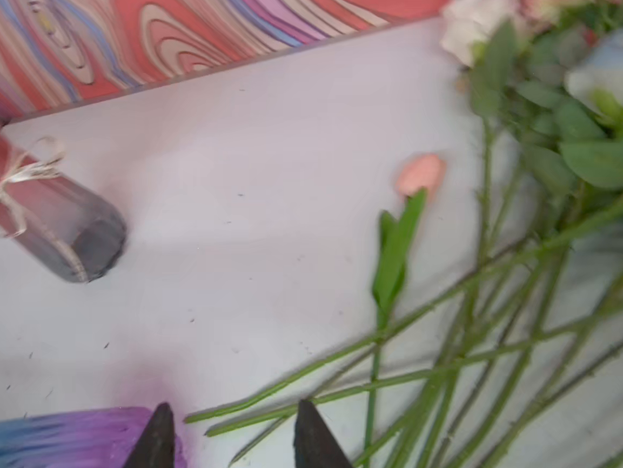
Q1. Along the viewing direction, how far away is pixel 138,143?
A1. Maybe 0.502 metres.

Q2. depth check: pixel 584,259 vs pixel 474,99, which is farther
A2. Farther: pixel 474,99

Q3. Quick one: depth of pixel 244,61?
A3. It's about 0.554 metres away.

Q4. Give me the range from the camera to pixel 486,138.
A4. I'd say 0.380 metres.

